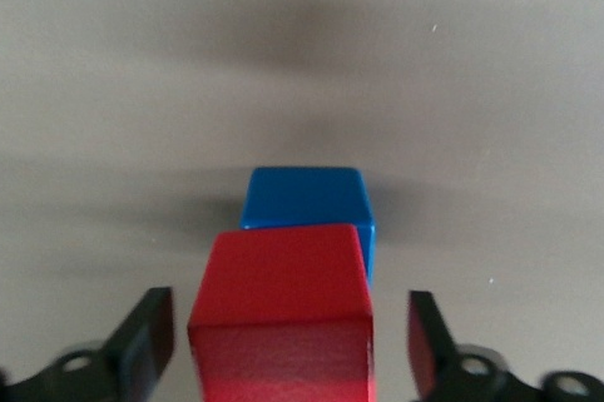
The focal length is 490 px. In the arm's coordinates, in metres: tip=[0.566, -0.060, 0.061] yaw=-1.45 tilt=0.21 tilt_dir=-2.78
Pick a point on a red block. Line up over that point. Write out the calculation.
Red block: at (280, 329)
Where the gripper would land: (294, 308)
Gap right in the image ≈ -0.004 m
Gap up in the image ≈ 0.021 m (measured in the arm's xy plane; from this camera angle, the point appears below the landing spot)
Image right, in the arm's axes = (cos(yaw), sin(yaw)) = (cos(-1.45), sin(-1.45)) = (0.121, -0.993)
Image up, in the arm's axes = (-sin(yaw), cos(yaw)) = (0.993, 0.121)
Move = gap right × image right + gap up × image up = -0.004 × (0.121, -0.993) + 0.021 × (0.993, 0.121) = (0.020, 0.007) m
New position = tip + move = (0.566, -0.060) + (0.020, 0.007) = (0.586, -0.053) m
Distance to move = √(0.020² + 0.007²) = 0.021 m
Lined up before the move (within 0.02 m)? 0.021 ≥ 0.02, so no
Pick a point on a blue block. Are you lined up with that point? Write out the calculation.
Blue block: at (286, 195)
Where the gripper would land: (294, 308)
Gap right in the image ≈ -0.003 m
Gap up in the image ≈ 0.024 m
Image right, in the arm's axes = (cos(yaw), sin(yaw)) = (cos(-1.45), sin(-1.45)) = (0.121, -0.993)
Image up, in the arm's axes = (-sin(yaw), cos(yaw)) = (0.993, 0.121)
Move = gap right × image right + gap up × image up = -0.003 × (0.121, -0.993) + 0.024 × (0.993, 0.121) = (0.023, 0.006) m
New position = tip + move = (0.566, -0.060) + (0.023, 0.006) = (0.589, -0.054) m
Distance to move = √(0.023² + 0.006²) = 0.024 m
Lined up (within 0.02 m)? 0.024 ≥ 0.02, so no
